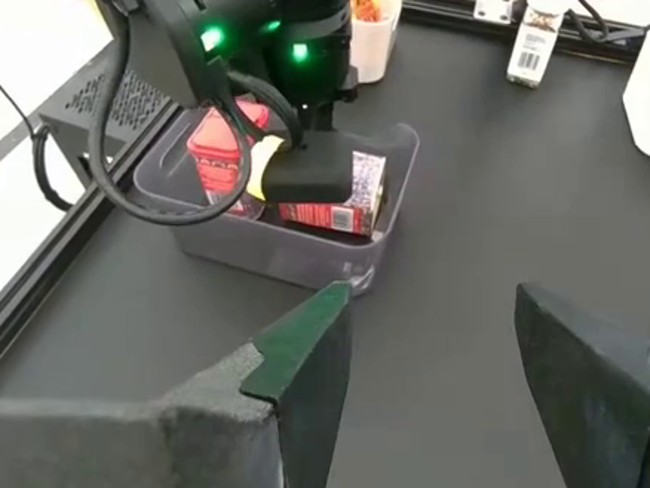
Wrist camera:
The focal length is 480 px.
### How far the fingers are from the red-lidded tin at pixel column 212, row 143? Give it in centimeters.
31.0 centimeters away.

